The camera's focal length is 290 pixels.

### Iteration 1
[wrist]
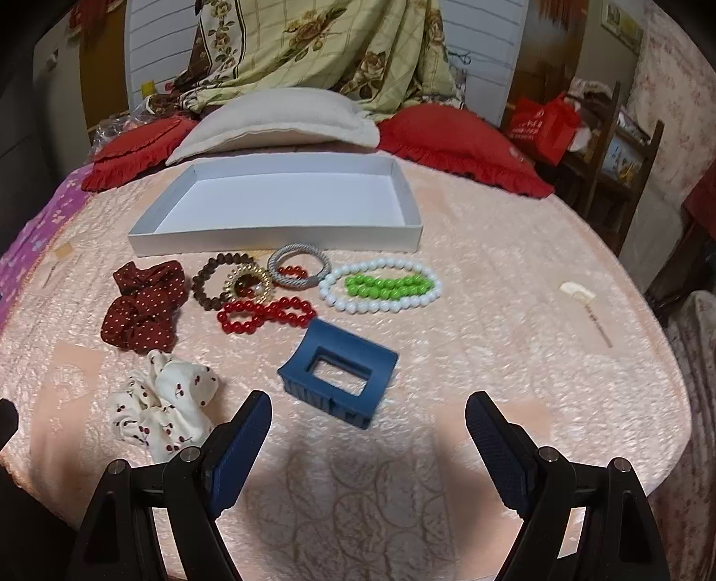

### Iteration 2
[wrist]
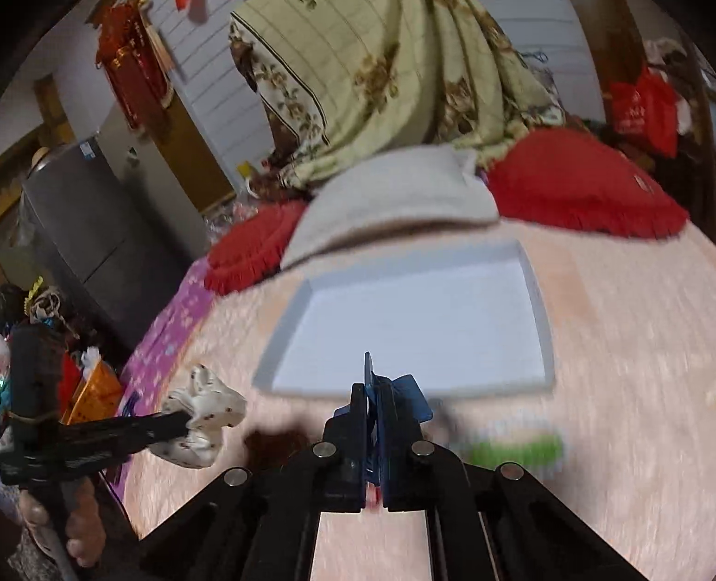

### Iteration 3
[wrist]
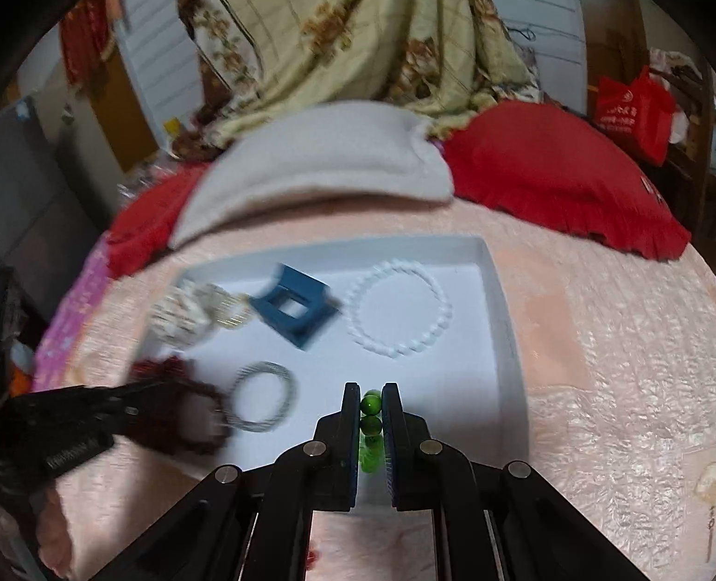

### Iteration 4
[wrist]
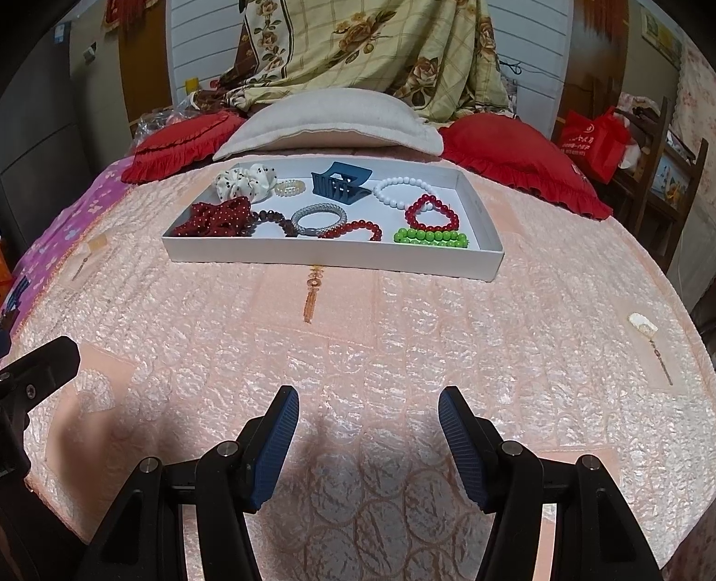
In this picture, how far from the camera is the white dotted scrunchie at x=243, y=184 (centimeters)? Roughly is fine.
32 cm
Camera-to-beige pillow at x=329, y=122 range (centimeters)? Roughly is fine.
44 cm
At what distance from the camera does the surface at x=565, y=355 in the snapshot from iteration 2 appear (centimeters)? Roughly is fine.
22 cm
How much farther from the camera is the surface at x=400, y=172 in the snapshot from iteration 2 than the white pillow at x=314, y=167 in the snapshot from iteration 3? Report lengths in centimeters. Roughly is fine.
17 cm
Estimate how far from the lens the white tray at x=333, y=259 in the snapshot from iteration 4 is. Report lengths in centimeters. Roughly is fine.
25 cm
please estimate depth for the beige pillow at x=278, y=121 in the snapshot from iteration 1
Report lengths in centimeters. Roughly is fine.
45 cm
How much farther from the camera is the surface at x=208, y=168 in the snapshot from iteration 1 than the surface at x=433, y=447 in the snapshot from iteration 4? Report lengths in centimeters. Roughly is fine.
25 cm
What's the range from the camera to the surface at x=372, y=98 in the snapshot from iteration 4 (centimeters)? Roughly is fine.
47 cm
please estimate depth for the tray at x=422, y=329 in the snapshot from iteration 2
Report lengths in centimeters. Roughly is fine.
32 cm
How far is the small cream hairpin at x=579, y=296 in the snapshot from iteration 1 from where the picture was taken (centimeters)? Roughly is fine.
28 cm
